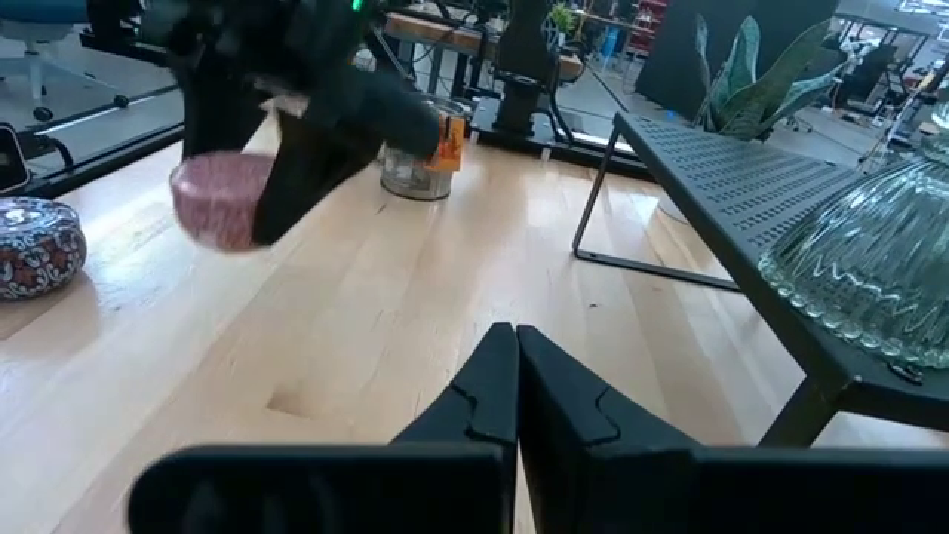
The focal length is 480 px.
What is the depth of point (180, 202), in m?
0.237
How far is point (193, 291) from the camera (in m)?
0.307
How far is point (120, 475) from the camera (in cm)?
20.1
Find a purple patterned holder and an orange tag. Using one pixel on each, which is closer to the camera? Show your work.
Purple patterned holder: pixel (40, 235), depth ≈ 26.0 cm
Orange tag: pixel (447, 162), depth ≈ 47.4 cm
Comparison: 26.0 < 47.4
Closer to the camera: purple patterned holder
